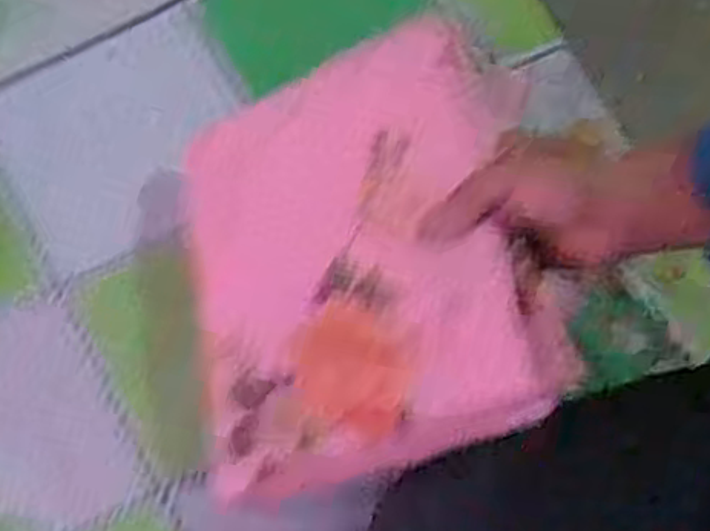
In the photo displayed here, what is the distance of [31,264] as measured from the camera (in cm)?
71.6

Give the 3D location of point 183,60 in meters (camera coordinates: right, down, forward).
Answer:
(-0.141, -0.168, 0.791)

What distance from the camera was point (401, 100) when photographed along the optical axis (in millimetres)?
608

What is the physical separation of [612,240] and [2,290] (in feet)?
1.442

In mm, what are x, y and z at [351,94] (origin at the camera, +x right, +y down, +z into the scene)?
(-2, -111, 633)

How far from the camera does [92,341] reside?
0.704 m

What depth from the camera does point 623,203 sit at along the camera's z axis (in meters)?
0.553

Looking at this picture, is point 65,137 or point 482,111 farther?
point 65,137

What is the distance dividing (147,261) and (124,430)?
13.0cm

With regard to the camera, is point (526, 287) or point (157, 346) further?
point (157, 346)

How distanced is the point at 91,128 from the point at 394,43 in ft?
0.858

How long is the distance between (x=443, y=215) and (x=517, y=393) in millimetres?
113

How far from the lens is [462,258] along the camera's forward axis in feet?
1.869

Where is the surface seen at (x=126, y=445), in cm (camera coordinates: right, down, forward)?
(-16.4, 13.0, 67.6)

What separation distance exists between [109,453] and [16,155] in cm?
24.5

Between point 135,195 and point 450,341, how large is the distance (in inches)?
12.02

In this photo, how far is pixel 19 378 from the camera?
69.1 cm

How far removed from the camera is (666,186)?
1.794 ft

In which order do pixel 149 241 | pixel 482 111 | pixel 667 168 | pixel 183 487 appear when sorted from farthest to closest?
pixel 149 241, pixel 183 487, pixel 482 111, pixel 667 168

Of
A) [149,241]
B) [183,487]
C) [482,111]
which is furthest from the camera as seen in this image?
[149,241]

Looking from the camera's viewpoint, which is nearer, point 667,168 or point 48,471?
point 667,168

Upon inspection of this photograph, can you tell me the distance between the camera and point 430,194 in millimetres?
588

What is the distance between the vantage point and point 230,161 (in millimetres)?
700
